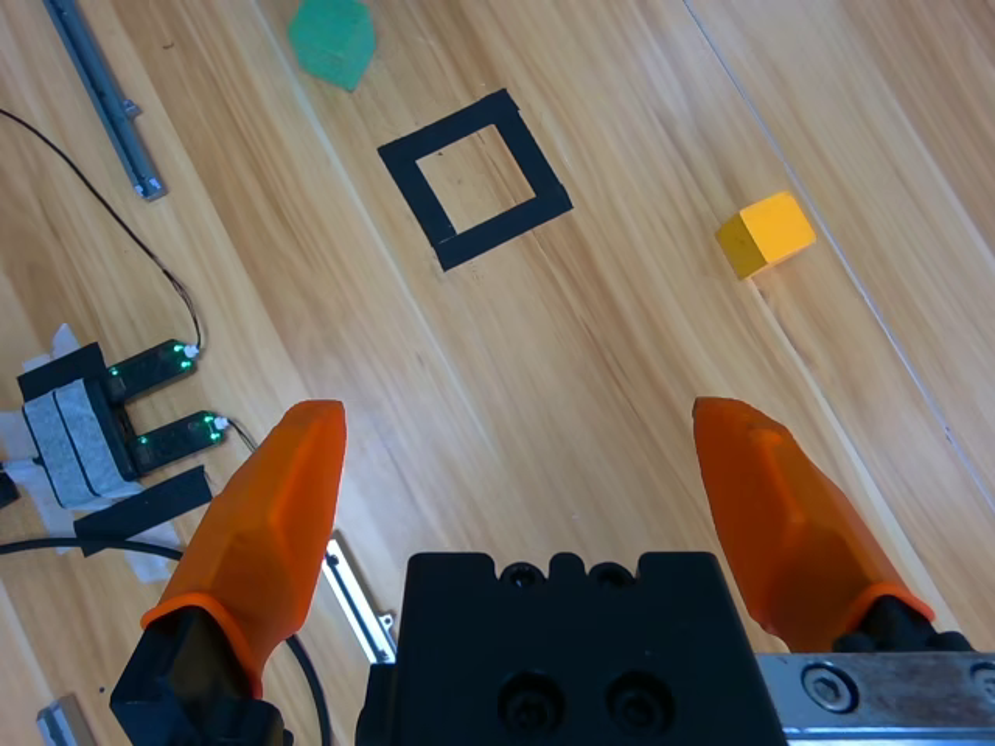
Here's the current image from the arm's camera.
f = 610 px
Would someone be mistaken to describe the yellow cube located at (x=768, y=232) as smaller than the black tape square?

no

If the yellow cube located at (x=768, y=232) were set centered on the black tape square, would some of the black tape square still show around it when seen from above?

yes

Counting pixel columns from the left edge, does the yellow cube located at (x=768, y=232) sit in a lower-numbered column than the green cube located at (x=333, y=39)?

no

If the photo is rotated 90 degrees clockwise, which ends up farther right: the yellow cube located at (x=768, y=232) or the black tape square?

the black tape square

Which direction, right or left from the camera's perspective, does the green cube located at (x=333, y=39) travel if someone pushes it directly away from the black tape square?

left

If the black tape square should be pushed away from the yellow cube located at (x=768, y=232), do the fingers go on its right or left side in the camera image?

right

